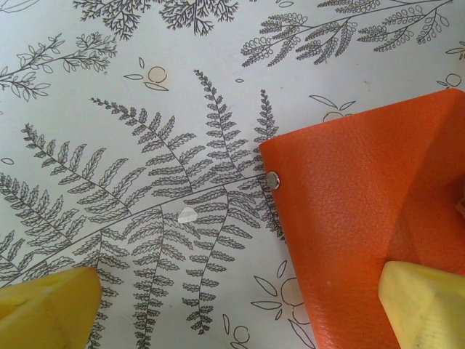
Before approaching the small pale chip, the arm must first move 1.9 cm to the left and 1.2 cm up.
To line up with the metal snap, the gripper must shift right.
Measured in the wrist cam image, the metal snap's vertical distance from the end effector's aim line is 2.6 cm up.
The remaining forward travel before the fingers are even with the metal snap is 2.0 cm.
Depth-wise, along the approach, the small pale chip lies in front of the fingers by 2.1 cm.
